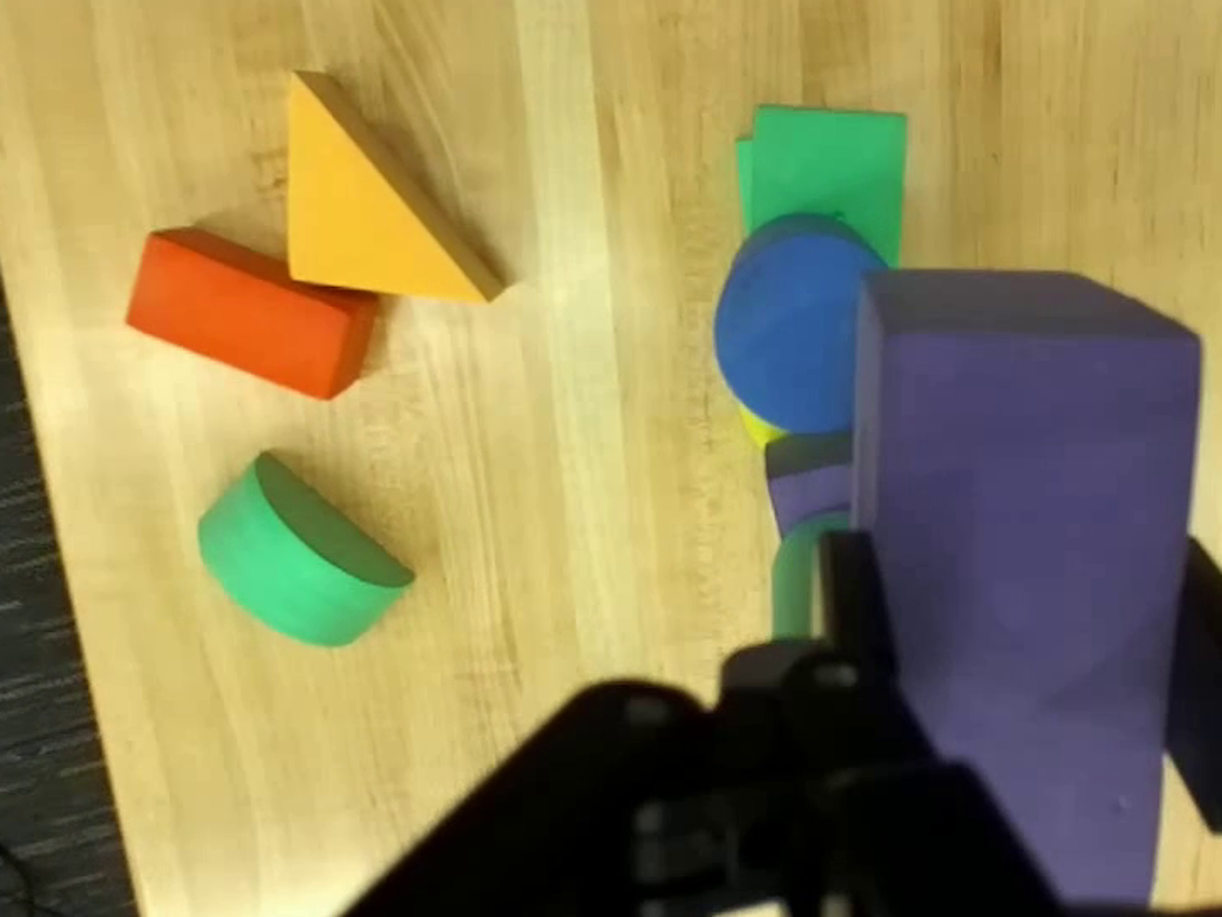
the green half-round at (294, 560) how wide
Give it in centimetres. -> About 5.3cm.
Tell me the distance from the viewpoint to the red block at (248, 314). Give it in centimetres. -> About 45.2cm.
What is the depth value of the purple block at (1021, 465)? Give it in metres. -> About 0.152m.
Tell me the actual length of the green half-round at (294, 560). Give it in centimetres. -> About 7.6cm.
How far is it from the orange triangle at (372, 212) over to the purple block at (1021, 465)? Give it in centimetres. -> About 35.9cm.
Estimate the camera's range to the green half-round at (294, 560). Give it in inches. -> About 18.8in.
